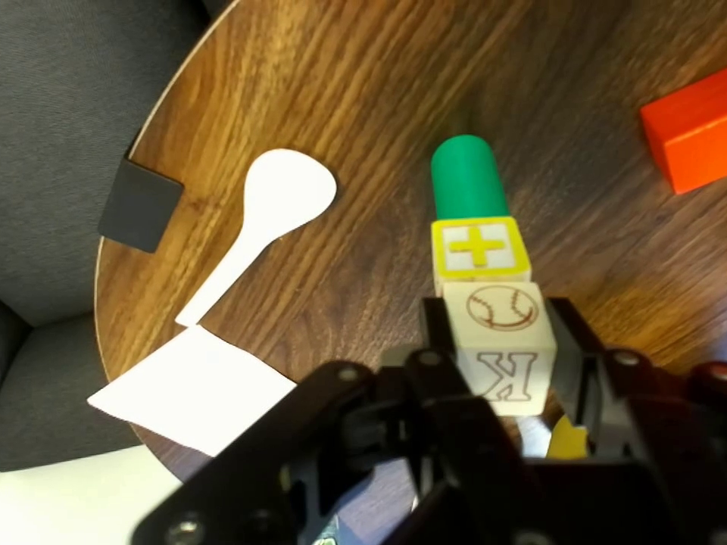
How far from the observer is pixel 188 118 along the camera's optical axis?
23.5 centimetres

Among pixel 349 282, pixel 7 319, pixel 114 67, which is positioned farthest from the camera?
pixel 7 319

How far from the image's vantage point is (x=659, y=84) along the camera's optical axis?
0.720 ft

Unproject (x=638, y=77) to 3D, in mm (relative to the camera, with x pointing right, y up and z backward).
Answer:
(110, 78, -218)

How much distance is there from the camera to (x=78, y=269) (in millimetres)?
1183

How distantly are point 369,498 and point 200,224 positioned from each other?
329mm

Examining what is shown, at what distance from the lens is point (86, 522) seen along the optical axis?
4.483 ft

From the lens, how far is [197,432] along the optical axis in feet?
1.356

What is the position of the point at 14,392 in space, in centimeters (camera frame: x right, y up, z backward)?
(-77.5, -26.8, -128.2)

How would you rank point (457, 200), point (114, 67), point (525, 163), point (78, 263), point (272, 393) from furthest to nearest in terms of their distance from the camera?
point (78, 263), point (114, 67), point (272, 393), point (525, 163), point (457, 200)

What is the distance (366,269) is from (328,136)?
0.082 meters

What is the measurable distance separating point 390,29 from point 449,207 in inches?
2.74

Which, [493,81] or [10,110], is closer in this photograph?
[493,81]

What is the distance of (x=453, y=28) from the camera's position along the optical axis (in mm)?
206

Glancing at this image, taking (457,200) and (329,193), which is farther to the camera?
(329,193)

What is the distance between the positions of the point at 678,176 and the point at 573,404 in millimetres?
129

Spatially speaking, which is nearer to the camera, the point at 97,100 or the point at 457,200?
the point at 457,200

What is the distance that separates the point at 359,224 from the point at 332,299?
57mm

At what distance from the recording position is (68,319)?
1.321 metres

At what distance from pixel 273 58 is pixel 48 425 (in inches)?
53.13

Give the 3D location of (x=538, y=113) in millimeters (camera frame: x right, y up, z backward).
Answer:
(74, 67, -230)

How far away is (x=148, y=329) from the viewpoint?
1.094 feet

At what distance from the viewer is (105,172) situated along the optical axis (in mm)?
1003
